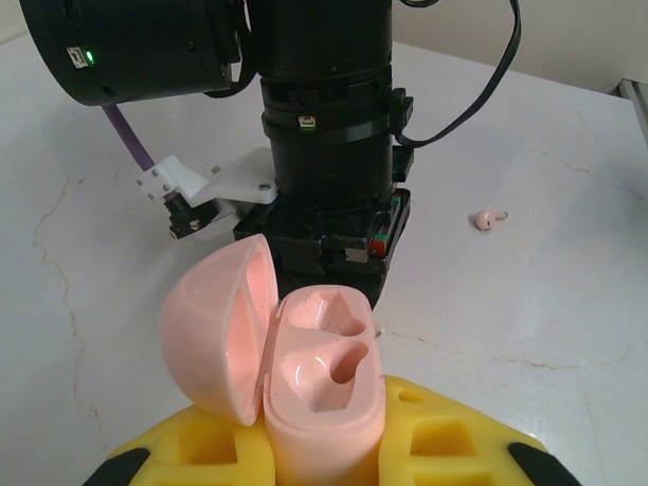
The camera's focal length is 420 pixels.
1. Distance of the pink charging case near column 325, row 402 from the lens?
7.3 cm
2. Please tell me the depth of the lid near column 216, row 326 as seen from the camera.
6.1 cm
3. the camera and the surface at column 130, row 52 less than 7.3 cm apart? Write 1 for yes and 0 for no.
0
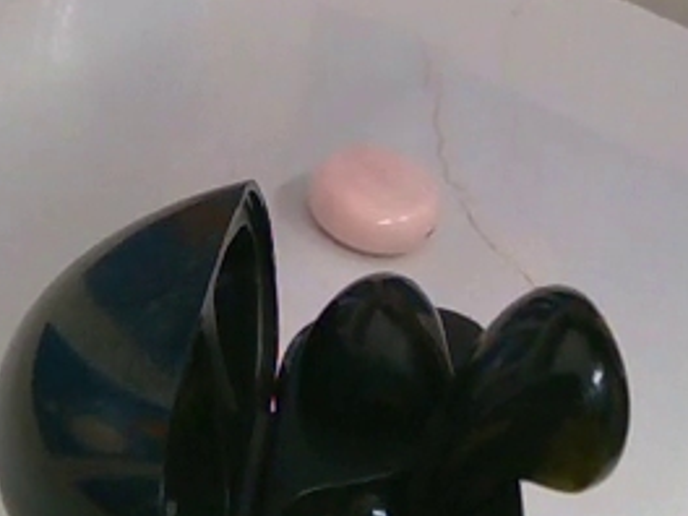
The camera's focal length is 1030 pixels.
4. Distance of the glossy black earbud near column 543, row 384 from the lens?
7.3 cm
5. Please tell me the depth of the surface at column 233, row 280 as seen from the camera.
8.8 cm
6. the camera and the surface at column 366, row 134 less than 99 cm apart? Write 1 for yes and 0 for no.
1
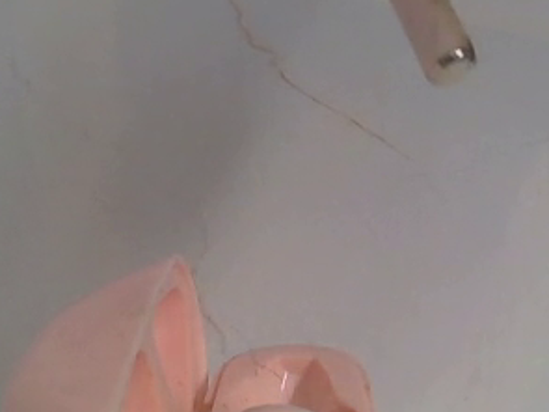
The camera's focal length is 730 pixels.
7. Distance of the surface at column 358, row 232 from the lens?
23.1 cm
8. Please tell me the depth of the surface at column 209, row 293 as seen from the camera.
20.4 cm
9. the camera and the surface at column 315, row 323 less than 9 cm apart? Write 1 for yes and 0 for no.
0
